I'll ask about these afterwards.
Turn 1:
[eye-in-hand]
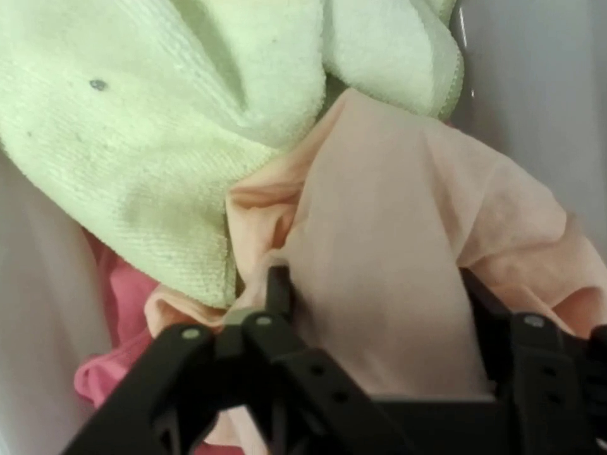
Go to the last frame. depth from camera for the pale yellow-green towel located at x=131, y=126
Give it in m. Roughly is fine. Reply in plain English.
The estimated depth of the pale yellow-green towel located at x=131, y=126 from the camera is 0.19 m.
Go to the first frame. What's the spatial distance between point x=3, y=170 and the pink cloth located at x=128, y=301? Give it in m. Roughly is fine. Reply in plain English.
Measured in 3D, the distance from point x=3, y=170 to the pink cloth located at x=128, y=301 is 0.08 m.
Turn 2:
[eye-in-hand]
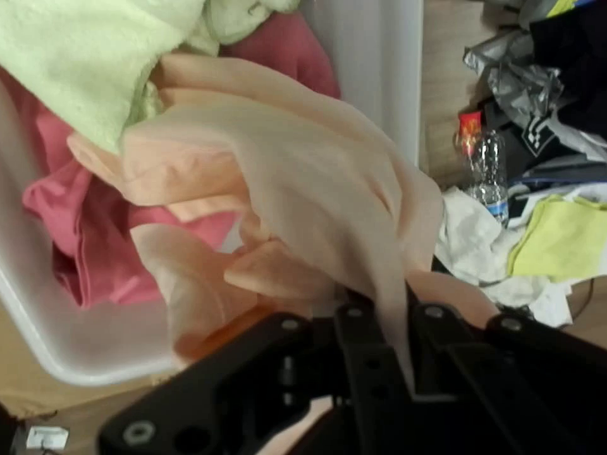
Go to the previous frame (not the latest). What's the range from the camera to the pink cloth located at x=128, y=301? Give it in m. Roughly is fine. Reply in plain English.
The depth of the pink cloth located at x=128, y=301 is 0.23 m.
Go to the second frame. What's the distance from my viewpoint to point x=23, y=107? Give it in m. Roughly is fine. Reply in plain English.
The range from the camera to point x=23, y=107 is 0.30 m.
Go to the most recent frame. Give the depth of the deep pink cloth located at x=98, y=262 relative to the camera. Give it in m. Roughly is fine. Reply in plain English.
Relative to the camera, the deep pink cloth located at x=98, y=262 sits at a depth of 0.31 m.
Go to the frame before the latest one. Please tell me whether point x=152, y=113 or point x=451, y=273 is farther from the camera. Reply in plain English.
Ranking point x=152, y=113 and point x=451, y=273 by depth, the farther comes out as point x=152, y=113.
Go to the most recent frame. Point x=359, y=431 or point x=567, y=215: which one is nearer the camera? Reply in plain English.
Checking point x=359, y=431 against point x=567, y=215, the one with less depth is point x=359, y=431.
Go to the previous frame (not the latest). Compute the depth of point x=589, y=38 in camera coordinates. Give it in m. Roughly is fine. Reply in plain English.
From where the picture was taken, point x=589, y=38 is about 0.16 m away.
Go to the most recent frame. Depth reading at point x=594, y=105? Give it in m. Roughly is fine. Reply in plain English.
The camera is separated from point x=594, y=105 by 0.63 m.
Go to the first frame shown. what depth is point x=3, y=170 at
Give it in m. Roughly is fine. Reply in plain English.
Point x=3, y=170 is at a depth of 0.20 m.
